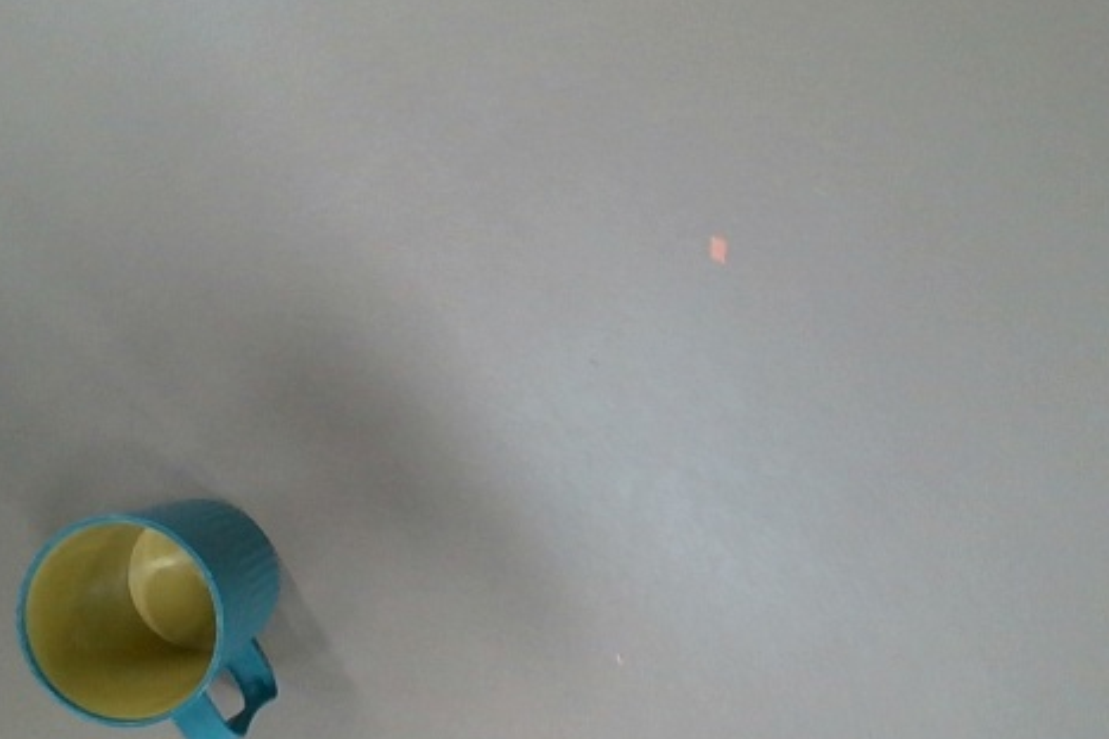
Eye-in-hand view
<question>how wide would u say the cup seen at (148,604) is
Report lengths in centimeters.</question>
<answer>My estimate is 9.4 centimeters.</answer>
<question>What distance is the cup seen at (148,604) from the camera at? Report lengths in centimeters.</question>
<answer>Around 43.8 centimeters.</answer>
